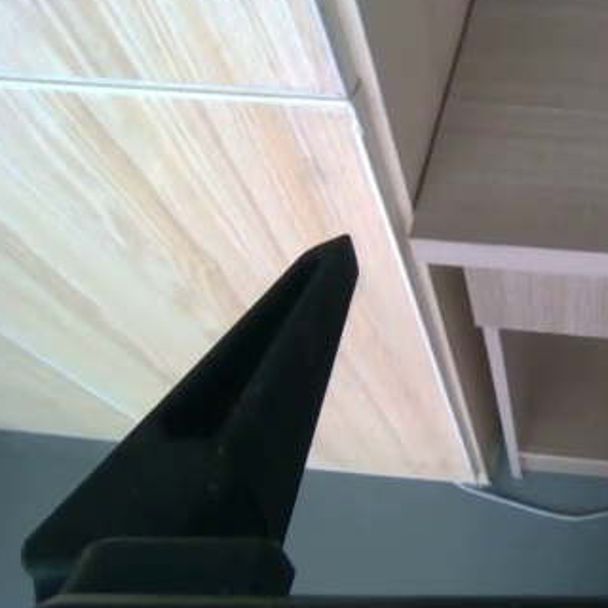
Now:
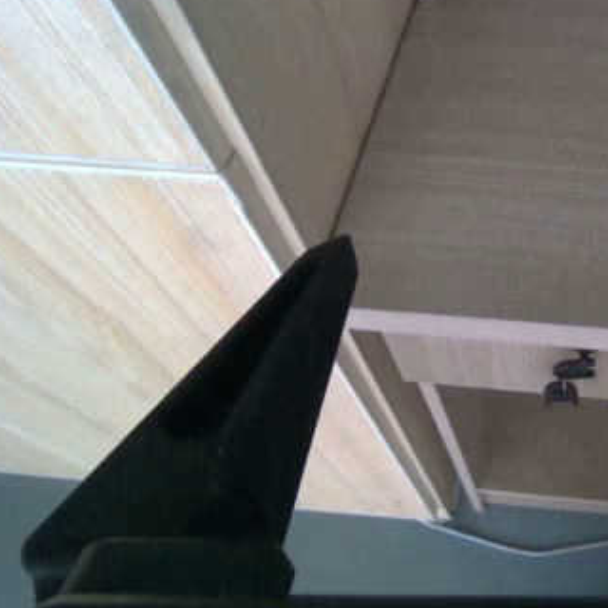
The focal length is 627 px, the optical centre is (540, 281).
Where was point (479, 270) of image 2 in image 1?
[564, 208]
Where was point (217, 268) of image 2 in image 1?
[324, 202]
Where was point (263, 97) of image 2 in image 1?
[383, 33]
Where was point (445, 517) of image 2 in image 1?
[484, 482]
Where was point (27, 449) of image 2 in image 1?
[87, 409]
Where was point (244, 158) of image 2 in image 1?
[367, 88]
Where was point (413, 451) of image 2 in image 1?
[467, 406]
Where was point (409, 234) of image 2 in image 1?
[495, 176]
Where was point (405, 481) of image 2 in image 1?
[457, 439]
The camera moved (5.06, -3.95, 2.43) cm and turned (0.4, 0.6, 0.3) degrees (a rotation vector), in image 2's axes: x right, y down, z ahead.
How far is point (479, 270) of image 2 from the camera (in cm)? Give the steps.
Same point in image 1: (564, 208)
Lens distortion: small
Corrected for the turn = (564, 208) rotated by (-0.4, -0.6, -0.3) degrees = (557, 212)
Parallax in x = 557 - 479 = 78 px
Pixels from centre = 557 - 540 = 17 px
Depth = (focal length · move right - pixels from centre · move ahead) / parallax = (627 · 5.06 - 17 · 2.43) / 78 = (3172.62 - 41.31) / 78 = 3131.31 / 78 = 40.1 cm
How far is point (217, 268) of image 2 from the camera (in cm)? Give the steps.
Same point in image 1: (324, 202)
Lens distortion: small
Corrected for the turn = (324, 202) rotated by (-0.4, -0.6, -0.3) degrees = (316, 207)
Parallax in x = 316 - 217 = 99 px
Pixels from centre = 316 - 540 = -224 px
Depth = (focal length · move right - pixels from centre · move ahead) / parallax = (627 · 5.06 - (-224) · 2.43) / 99 = (3172.62 - (-544.32)) / 99 = 3716.94 / 99 = 37.5 cm
